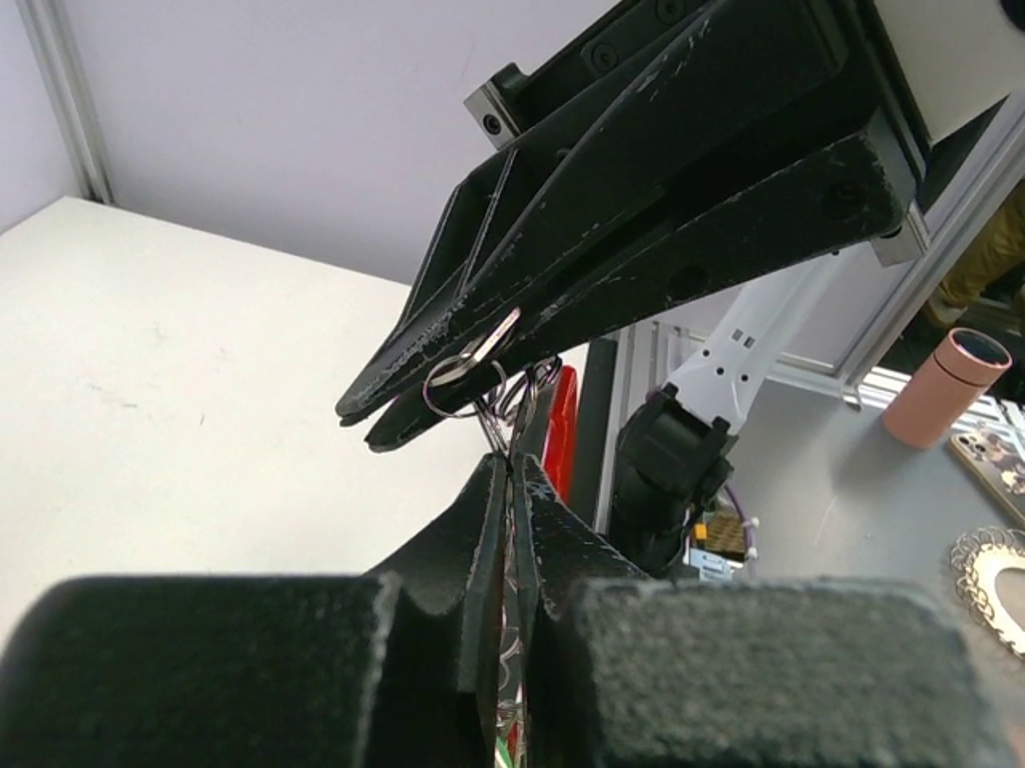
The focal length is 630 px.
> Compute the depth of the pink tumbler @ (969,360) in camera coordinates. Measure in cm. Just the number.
65.0
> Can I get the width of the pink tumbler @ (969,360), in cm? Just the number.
6.1
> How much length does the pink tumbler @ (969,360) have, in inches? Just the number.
5.6
